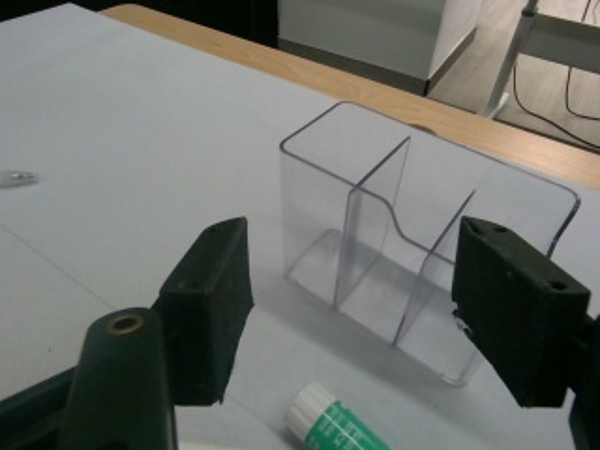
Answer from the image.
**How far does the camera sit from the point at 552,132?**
152 cm

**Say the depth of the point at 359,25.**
167 cm

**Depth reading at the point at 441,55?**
168 cm

